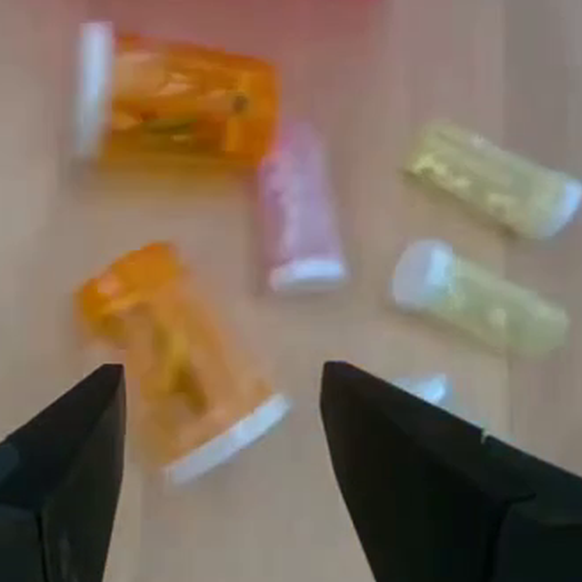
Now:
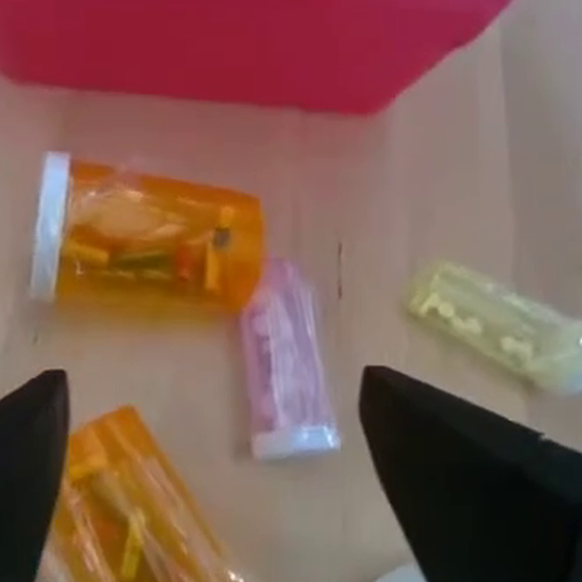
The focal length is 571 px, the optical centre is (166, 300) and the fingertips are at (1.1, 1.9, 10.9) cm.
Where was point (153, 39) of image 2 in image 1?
out of view
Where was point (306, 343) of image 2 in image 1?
[314, 197]
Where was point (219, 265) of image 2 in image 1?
[238, 129]
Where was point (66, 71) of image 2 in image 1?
out of view
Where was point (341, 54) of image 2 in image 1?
out of view
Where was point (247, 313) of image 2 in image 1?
[263, 170]
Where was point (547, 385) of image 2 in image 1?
[524, 232]
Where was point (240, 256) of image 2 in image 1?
[257, 121]
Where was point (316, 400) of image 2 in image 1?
[325, 245]
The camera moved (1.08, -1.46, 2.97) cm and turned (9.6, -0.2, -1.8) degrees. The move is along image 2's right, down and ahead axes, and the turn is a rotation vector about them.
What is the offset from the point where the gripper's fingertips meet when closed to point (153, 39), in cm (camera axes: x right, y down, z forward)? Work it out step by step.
Match in image 1: out of view, so can't triangulate
Depth by eye ~ 19.1 cm
Right of the camera = (x - centre x) * depth / focal length = (153 - 166) * 19.1 / 571 = -0.4 cm
Down from the camera = (y - centre y) * depth / focal length = (39 - 300) * 19.1 / 571 = -8.7 cm
Offset = (right, down, depth) - fingertips = (-0.4, -8.7, 19.1) - (1.1, 1.9, 10.9) = (-1.5, -10.6, 8.2) cm
If I closed now, would that point be between the fingertips? no
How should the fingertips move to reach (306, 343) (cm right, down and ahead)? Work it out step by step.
Match in image 1: (314, 197)
Lens distortion: small
With the camera's turn undone = (314, 197) rotated by (-9.6, 0.2, 1.8) degrees = (315, 298)
Disparity in y = 298 - 343 = -45 px
Pixels from centre = 298 - 300 = -2 px
Depth = (focal length * move down - pixels from centre * move ahead) / disparity = (571 * (-1.46) - (-2) * 2.97) / (-45) = (-833.66 - (-5.94)) / (-45) = -827.72 / (-45) = 18.4 cm
Right of the camera = (x - centre x) * depth / focal length = (306 - 166) * 18.4 / 571 = 4.5 cm
Down from the camera = (y - centre y) * depth / focal length = (343 - 300) * 18.4 / 571 = 1.4 cm
Offset = (right, down, depth) - fingertips = (4.5, 1.4, 18.4) - (1.1, 1.9, 10.9) = (3.4, -0.5, 7.5) cm
If I closed now, would that point be between the fingertips? no
